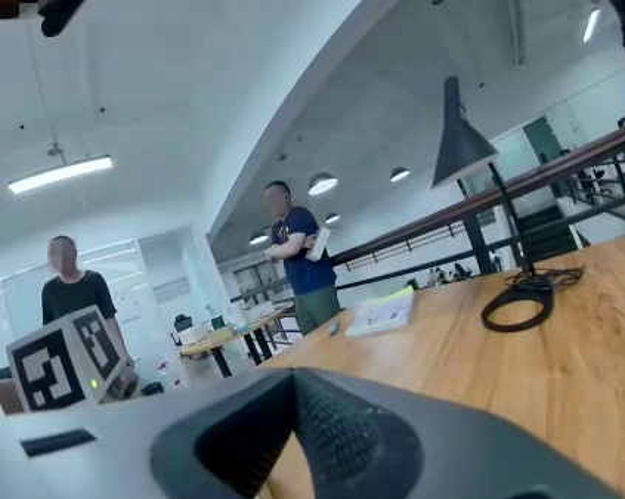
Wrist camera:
<question>I'd like to know which is nearer the camera: pixel column 371, row 126 or pixel column 111, row 129.
Options: pixel column 371, row 126 | pixel column 111, row 129</question>
<answer>pixel column 111, row 129</answer>
<question>Which one is closer up, pixel column 417, row 229 or pixel column 395, row 191?
Options: pixel column 417, row 229 | pixel column 395, row 191</question>
<answer>pixel column 417, row 229</answer>
<question>Which is closer to where the photo was taken from, pixel column 158, row 179 or pixel column 426, row 95?
Options: pixel column 426, row 95 | pixel column 158, row 179</question>
<answer>pixel column 158, row 179</answer>
<question>Guess how far pixel column 133, row 171 is from the lens.
Options: 2.83 m | 5.50 m</question>
<answer>2.83 m</answer>
